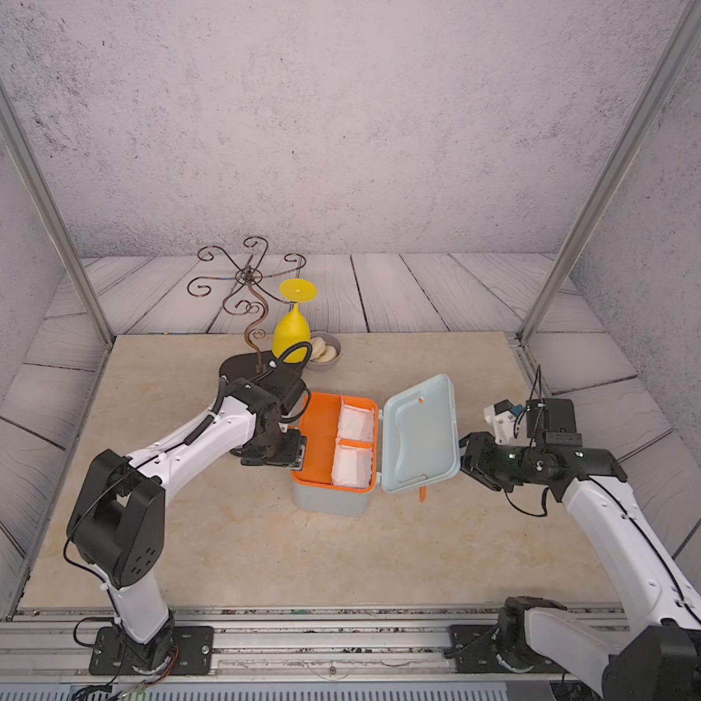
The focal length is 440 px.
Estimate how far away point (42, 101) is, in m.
0.822
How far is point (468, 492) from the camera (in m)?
0.941
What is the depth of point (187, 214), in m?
0.998
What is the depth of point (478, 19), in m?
0.733
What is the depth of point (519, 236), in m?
1.045
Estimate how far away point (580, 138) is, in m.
0.875
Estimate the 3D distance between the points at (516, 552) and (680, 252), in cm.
61.6
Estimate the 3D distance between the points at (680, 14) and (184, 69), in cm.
83.5
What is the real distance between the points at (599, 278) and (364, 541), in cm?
76.9
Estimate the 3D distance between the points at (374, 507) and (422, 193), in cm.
68.3
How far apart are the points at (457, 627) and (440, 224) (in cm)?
82.6
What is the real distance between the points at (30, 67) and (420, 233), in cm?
83.6
